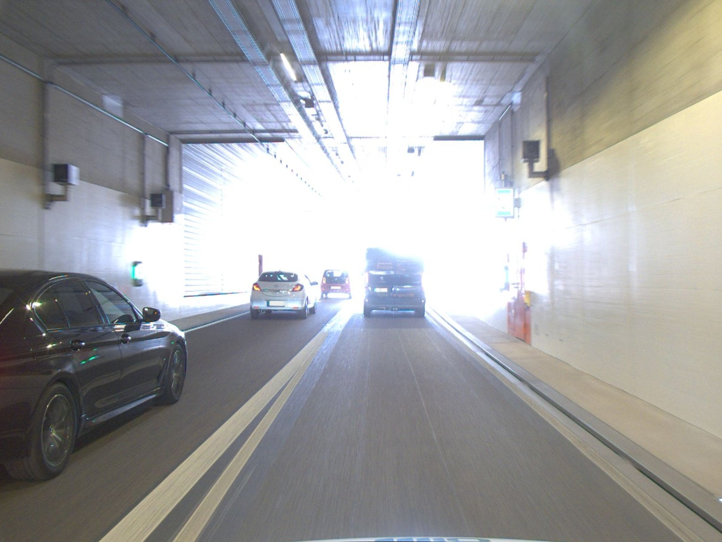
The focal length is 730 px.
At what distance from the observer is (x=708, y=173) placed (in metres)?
6.71

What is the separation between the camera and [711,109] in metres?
6.66

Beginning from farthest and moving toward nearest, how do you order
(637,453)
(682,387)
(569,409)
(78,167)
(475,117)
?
(475,117)
(78,167)
(569,409)
(682,387)
(637,453)

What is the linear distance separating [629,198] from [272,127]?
40.0 ft

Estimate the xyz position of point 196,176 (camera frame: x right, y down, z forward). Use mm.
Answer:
(-5050, -2748, 22577)

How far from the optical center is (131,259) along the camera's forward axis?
56.2 ft

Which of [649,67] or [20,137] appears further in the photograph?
[20,137]

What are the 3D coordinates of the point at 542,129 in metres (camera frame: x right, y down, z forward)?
(3.35, -2.49, 13.31)

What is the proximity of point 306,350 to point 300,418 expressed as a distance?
6033 mm

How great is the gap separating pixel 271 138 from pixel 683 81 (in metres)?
15.1

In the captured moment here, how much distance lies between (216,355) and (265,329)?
5.50m

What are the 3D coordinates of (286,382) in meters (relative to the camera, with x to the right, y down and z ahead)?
(-1.00, 1.43, 9.85)

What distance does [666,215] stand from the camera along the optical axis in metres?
7.74

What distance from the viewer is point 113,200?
52.6 feet

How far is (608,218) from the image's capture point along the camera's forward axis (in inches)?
381

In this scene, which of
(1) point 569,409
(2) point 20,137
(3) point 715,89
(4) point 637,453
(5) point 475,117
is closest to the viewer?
(4) point 637,453

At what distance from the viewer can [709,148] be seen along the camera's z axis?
22.0ft

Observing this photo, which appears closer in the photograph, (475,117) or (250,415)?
(250,415)

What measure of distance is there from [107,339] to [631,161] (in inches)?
245

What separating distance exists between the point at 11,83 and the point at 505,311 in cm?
1141

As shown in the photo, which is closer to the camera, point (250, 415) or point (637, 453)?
point (637, 453)

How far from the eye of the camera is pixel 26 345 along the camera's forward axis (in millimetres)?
5043

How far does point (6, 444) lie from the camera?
474cm
